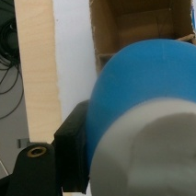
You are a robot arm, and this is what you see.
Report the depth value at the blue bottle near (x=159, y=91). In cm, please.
6.5
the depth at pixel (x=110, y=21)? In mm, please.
294
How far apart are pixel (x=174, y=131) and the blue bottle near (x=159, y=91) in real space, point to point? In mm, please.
17
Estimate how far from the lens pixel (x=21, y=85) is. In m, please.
1.199
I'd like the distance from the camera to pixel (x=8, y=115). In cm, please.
124.3
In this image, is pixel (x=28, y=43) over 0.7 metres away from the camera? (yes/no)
No.
